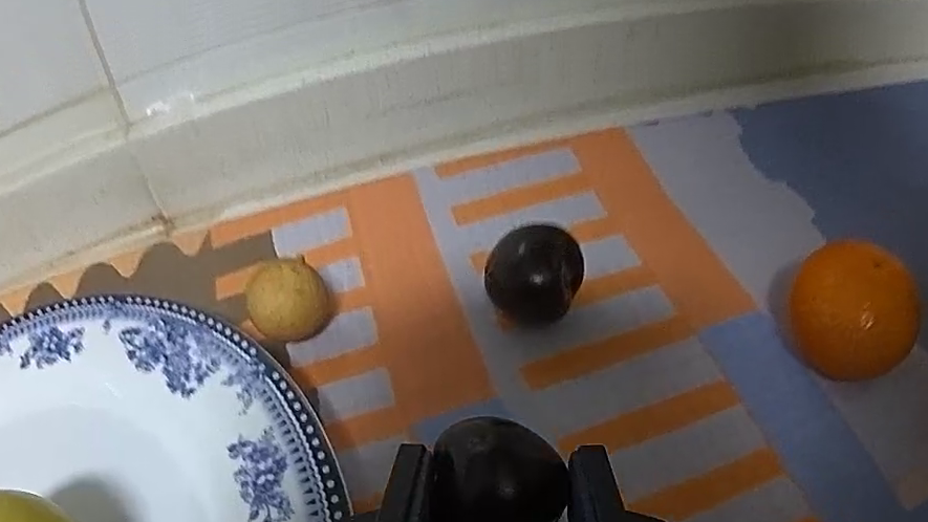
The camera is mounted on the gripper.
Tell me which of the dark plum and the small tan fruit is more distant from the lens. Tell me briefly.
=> Probably the small tan fruit.
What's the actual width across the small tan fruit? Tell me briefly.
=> Roughly 27 mm.
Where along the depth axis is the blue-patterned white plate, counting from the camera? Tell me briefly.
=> About 174 mm from the camera.
